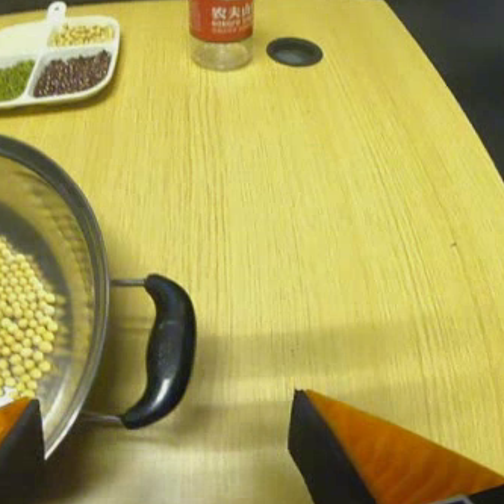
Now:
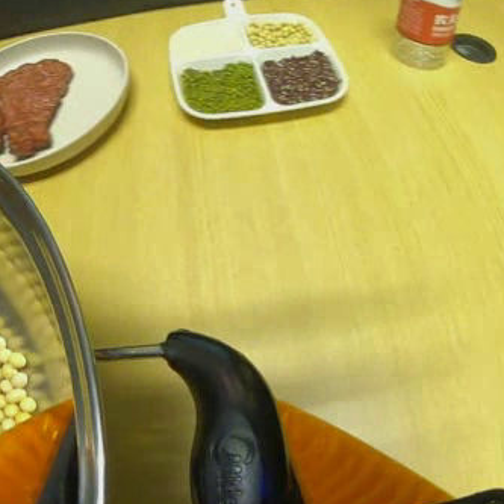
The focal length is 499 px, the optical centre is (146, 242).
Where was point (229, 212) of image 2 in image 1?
out of view
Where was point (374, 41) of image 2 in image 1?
[180, 44]
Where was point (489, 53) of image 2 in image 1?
[313, 59]
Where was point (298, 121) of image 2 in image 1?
[53, 115]
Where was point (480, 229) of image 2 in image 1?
[178, 225]
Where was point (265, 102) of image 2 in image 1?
[23, 95]
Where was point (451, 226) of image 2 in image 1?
[142, 219]
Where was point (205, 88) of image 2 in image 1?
out of view
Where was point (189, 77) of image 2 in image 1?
out of view
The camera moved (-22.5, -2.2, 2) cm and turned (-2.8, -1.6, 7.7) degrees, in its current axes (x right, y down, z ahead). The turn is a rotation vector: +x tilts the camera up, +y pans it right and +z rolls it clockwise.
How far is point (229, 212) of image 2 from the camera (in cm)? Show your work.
Match in image 1: out of view, so can't triangulate
Estimated depth ≈ 37.0 cm
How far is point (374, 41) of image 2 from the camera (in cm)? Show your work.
Match in image 1: (180, 44)
Lens distortion: too large to triangulate
Estimated depth ≈ 45.2 cm
